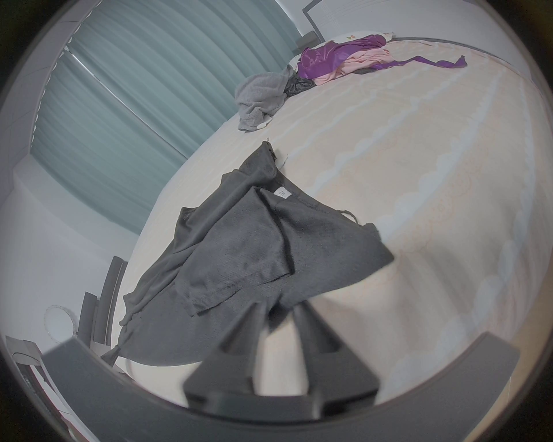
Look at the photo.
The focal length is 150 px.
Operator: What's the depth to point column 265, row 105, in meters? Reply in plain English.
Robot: I'd estimate 0.340 metres.
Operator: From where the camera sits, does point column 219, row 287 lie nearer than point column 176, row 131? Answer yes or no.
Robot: Yes.
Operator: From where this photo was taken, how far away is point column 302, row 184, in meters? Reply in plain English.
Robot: Point column 302, row 184 sits about 0.151 metres away.
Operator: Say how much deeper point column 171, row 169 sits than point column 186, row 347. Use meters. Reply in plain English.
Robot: About 1.342 metres further away.
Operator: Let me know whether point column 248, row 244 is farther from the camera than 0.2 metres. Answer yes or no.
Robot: No.
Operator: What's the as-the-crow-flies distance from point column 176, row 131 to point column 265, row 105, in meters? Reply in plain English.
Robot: It's about 1.416 metres.
